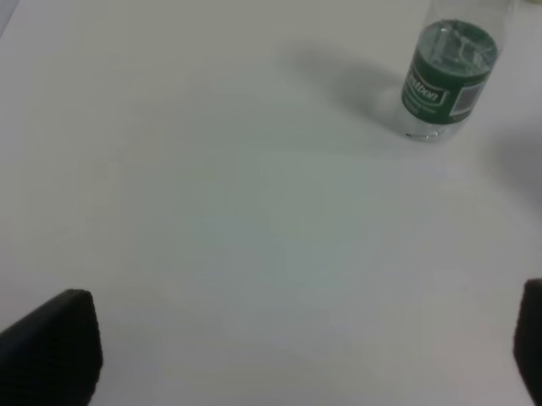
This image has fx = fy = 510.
Prompt: How much is the width of the green label located at (x=443, y=88)? Measure in cm. A rough figure will do.
Response: 5 cm

Prompt: how long is the green label located at (x=443, y=88) actually, not in the image
Measure in cm. A rough figure will do.
Response: 8 cm

Prompt: What is the direct line distance between the green label located at (x=443, y=88) and the bottle located at (x=463, y=33)? Measure in cm. A rough figure will do.
Response: 4 cm

Prompt: What's the depth to the bottle located at (x=463, y=33)? Measure in cm. A rough figure will do.
Response: 34 cm

